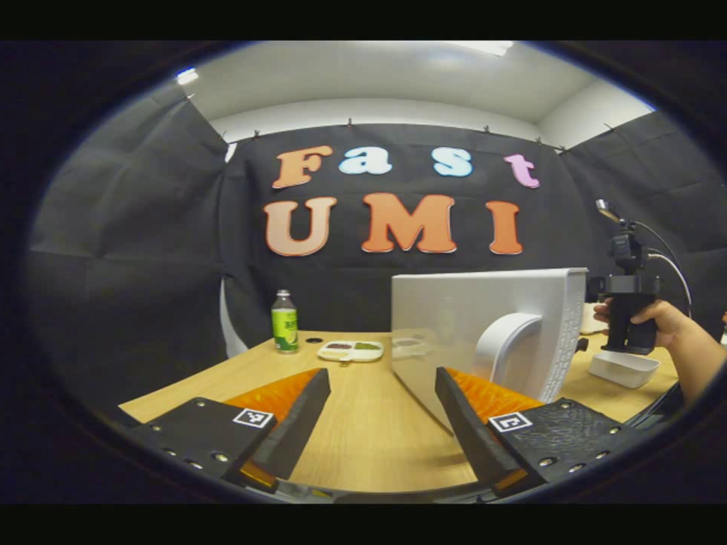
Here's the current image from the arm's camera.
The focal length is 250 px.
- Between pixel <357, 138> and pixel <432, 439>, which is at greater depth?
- pixel <357, 138>
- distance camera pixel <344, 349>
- 64.0 cm
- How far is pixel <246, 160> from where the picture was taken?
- 105.1 cm
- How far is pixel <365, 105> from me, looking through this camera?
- 120.8 cm
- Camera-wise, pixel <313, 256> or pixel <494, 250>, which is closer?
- pixel <494, 250>
